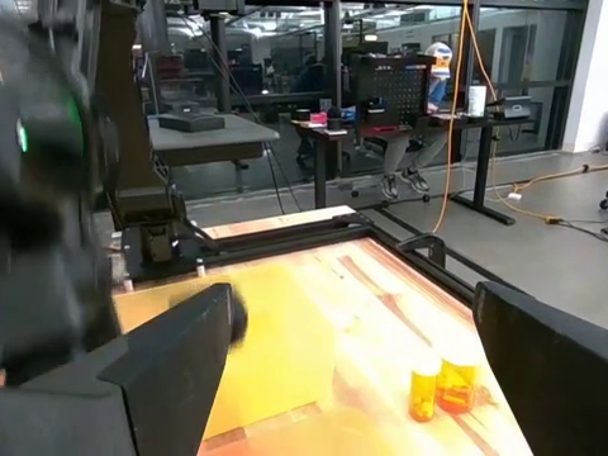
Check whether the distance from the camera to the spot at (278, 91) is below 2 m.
no
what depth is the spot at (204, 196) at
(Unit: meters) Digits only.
3.62
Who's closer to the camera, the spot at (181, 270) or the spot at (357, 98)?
spot at (181, 270)
